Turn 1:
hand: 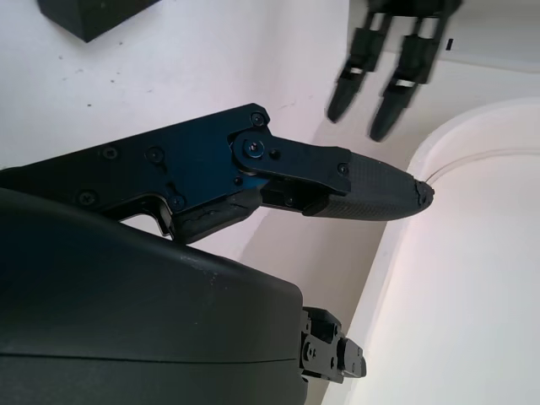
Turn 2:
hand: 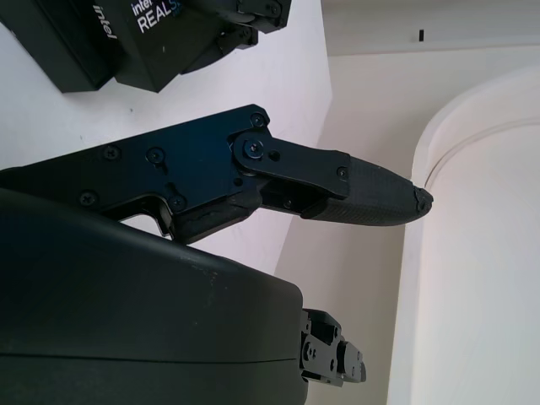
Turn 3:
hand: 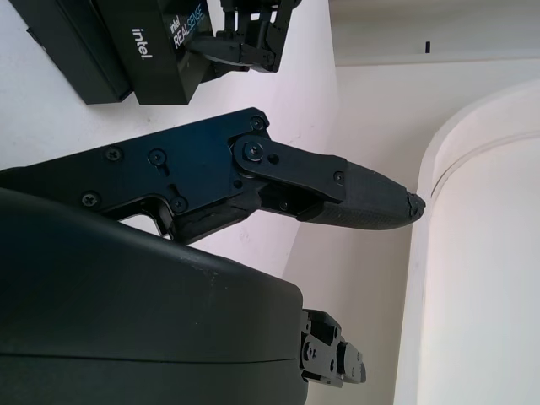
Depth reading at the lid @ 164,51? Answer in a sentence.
I'd estimate 22.7 cm.

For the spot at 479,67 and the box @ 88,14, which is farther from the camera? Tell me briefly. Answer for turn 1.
Farther: the spot at 479,67

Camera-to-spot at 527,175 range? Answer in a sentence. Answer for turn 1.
The camera is 82.4 cm from the spot at 527,175.

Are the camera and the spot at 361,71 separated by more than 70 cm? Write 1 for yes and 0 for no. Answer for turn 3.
1

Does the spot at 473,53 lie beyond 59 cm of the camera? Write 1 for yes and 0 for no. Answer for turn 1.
1

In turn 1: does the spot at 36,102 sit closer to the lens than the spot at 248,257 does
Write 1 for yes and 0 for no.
1

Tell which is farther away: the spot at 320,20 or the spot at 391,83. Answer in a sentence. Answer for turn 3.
The spot at 391,83 is further.

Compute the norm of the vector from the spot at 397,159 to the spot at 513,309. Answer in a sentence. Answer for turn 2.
They're about 46.3 cm apart.

